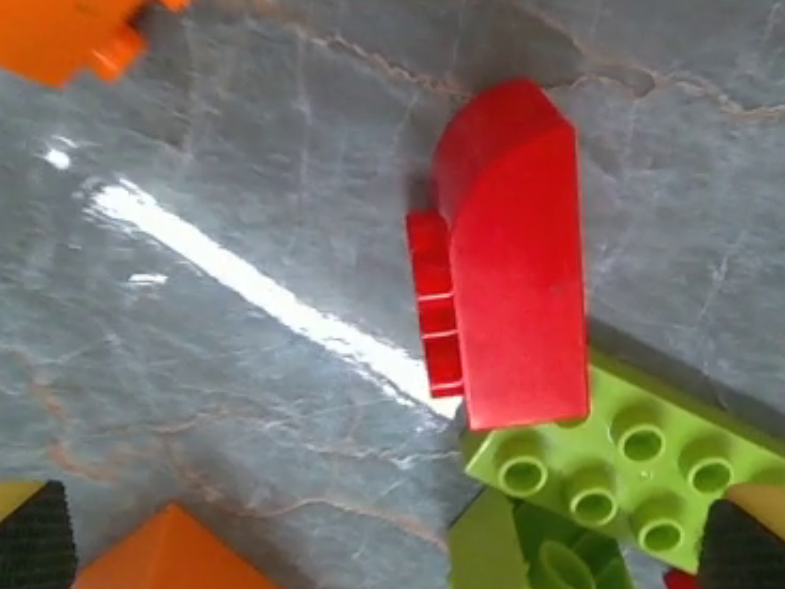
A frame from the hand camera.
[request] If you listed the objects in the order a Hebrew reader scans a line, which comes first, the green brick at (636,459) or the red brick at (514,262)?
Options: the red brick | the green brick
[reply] the green brick
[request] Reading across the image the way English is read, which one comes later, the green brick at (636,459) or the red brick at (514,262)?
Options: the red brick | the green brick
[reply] the green brick
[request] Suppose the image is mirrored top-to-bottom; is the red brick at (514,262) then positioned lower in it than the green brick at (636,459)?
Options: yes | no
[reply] yes
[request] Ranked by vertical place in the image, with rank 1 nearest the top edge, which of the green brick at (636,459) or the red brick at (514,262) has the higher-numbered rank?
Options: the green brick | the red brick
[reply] the green brick
